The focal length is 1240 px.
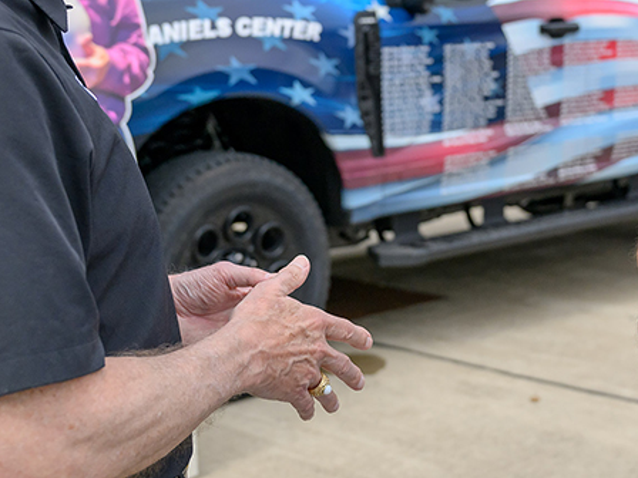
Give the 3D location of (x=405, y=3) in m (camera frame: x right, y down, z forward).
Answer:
(0.35, -0.96, 4.97)

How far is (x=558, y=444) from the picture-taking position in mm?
4378

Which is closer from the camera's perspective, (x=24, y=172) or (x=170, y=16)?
(x=24, y=172)

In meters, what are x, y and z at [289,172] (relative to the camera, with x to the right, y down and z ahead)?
(-0.11, -0.26, 4.79)

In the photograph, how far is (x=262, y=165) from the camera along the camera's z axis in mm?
4702

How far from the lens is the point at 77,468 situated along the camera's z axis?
130 centimetres

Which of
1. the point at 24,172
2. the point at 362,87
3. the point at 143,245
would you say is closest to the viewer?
the point at 24,172

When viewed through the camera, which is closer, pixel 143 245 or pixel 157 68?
pixel 143 245

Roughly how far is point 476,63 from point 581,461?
1.88 metres

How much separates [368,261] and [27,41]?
20.2 feet

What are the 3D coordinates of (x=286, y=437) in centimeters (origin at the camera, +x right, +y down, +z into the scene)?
(-11, 70, 451)

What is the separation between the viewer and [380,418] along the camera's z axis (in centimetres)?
466

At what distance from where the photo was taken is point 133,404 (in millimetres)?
1327

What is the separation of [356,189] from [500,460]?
1.33 metres

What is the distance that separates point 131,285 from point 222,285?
1.25ft

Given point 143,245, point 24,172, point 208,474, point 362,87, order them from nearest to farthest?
point 24,172 → point 143,245 → point 208,474 → point 362,87

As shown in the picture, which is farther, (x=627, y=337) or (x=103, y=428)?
(x=627, y=337)

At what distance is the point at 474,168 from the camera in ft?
17.7

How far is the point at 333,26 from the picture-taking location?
4.85 m

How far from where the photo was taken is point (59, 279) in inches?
48.5

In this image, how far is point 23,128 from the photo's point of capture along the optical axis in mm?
1233

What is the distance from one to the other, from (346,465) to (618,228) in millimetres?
4536

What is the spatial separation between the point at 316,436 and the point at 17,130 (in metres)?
3.39
